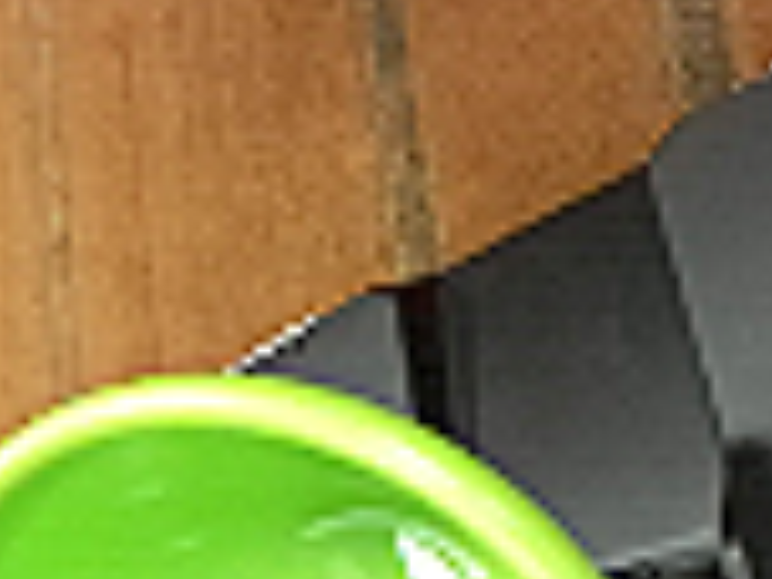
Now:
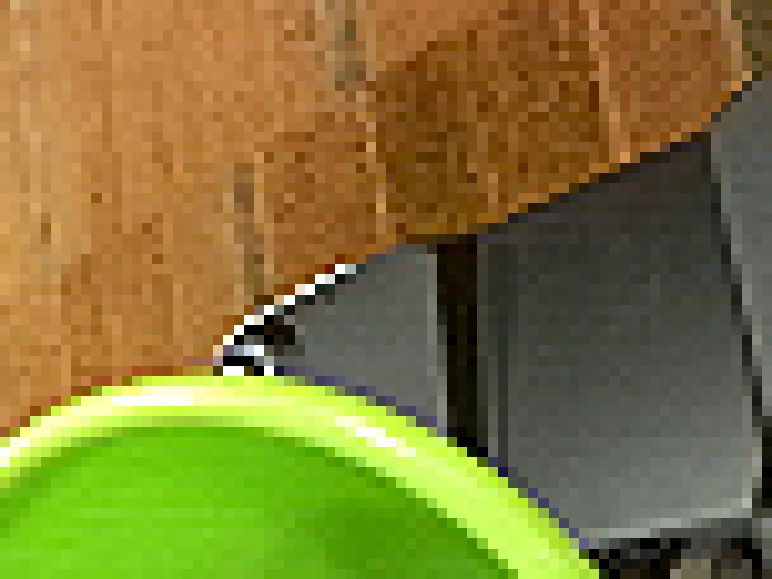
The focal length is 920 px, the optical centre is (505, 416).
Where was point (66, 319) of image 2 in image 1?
hidden
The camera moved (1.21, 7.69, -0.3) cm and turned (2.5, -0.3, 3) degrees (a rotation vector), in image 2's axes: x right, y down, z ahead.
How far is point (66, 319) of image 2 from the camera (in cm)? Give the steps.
Same point in image 1: hidden, so can't triangulate
Estimated depth ≈ 103.4 cm
